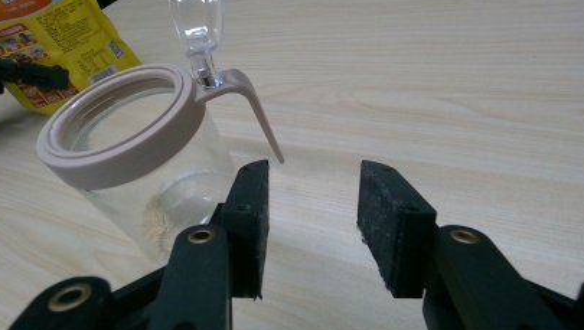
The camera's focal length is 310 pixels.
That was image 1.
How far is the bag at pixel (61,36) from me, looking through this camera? Approx. 324mm
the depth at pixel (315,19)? Approx. 390mm
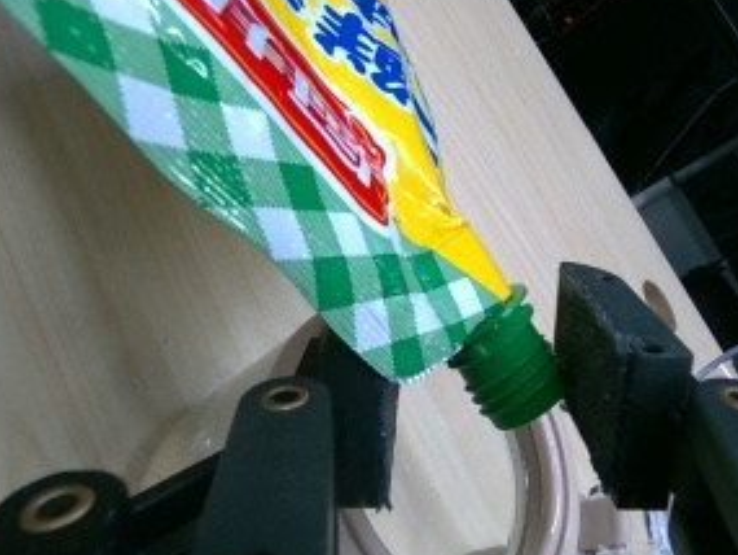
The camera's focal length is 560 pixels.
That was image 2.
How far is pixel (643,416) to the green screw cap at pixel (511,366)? Approx. 24mm
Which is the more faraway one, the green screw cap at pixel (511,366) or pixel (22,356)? Pixel (22,356)
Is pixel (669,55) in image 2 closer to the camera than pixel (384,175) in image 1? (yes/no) No
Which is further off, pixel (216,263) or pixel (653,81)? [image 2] Pixel (653,81)
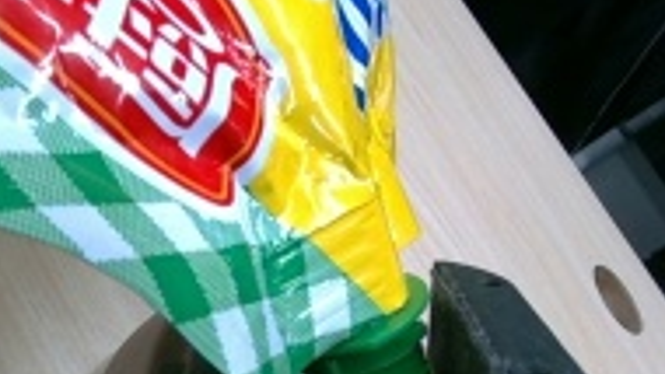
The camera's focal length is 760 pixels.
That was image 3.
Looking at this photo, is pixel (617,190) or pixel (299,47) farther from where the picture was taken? Pixel (617,190)
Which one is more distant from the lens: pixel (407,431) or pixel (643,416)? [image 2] Pixel (407,431)
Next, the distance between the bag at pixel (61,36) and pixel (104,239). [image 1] Approx. 243mm
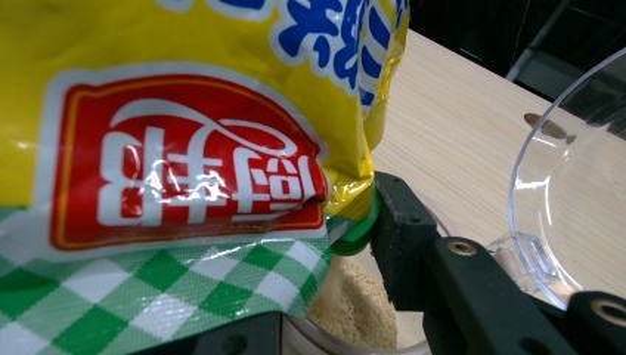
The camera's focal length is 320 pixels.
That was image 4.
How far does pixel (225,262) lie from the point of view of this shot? Approx. 59mm
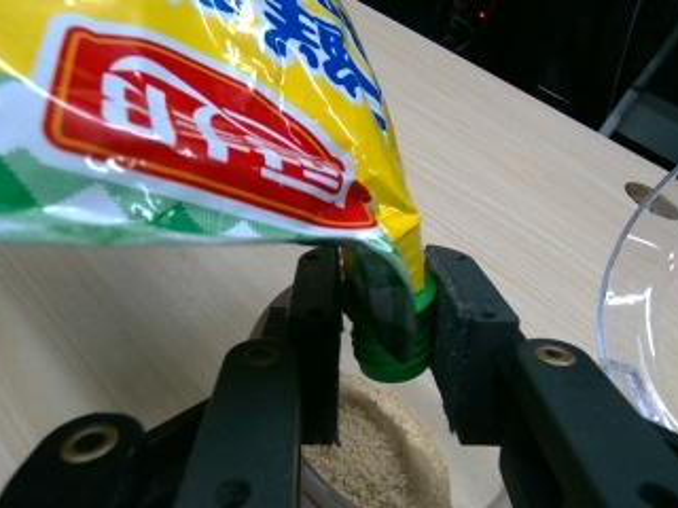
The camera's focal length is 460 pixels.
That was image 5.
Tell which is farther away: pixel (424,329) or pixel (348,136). Pixel (424,329)
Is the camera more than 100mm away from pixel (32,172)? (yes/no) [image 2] Yes
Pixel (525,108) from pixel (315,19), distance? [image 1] Approx. 258mm
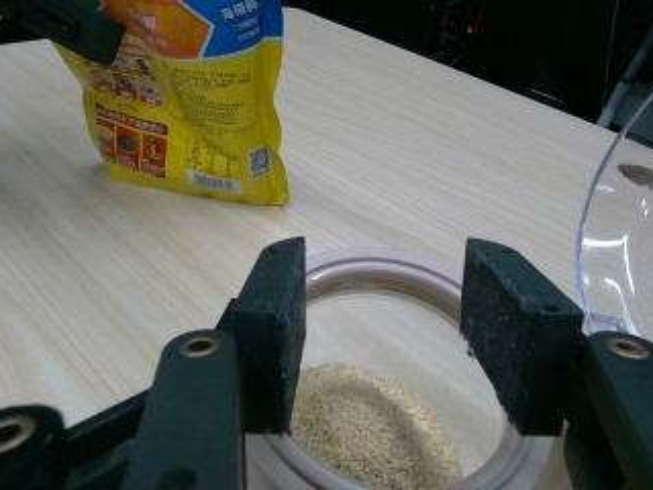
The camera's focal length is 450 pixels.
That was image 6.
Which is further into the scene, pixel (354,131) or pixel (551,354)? Pixel (354,131)
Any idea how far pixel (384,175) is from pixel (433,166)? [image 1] Approx. 129mm
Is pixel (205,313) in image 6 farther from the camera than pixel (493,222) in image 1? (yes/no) Yes
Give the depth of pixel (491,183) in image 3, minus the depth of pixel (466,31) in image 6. -1422mm
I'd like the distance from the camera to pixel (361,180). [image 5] Approx. 71mm
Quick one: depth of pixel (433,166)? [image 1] Approx. 204mm
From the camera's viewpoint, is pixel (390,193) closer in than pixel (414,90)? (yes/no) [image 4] Yes
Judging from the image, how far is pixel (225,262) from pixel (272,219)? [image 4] Approx. 12mm
